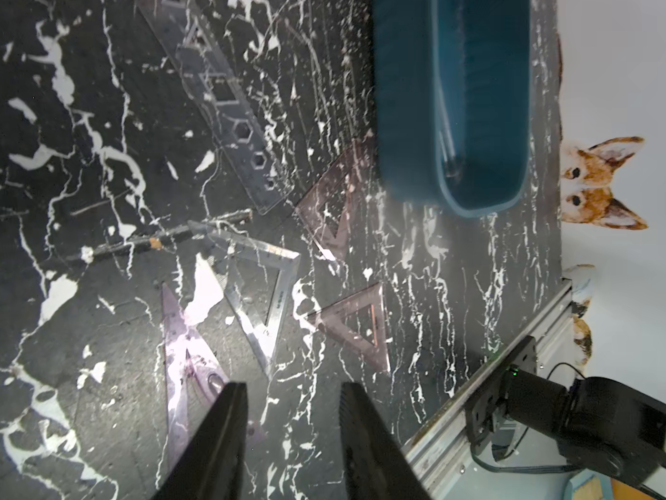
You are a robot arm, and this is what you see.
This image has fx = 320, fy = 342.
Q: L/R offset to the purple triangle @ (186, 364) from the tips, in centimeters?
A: 6.6 centimeters left.
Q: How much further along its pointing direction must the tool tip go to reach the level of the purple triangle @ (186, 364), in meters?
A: 0.072 meters.
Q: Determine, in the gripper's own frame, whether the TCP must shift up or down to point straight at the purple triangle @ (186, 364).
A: Down.
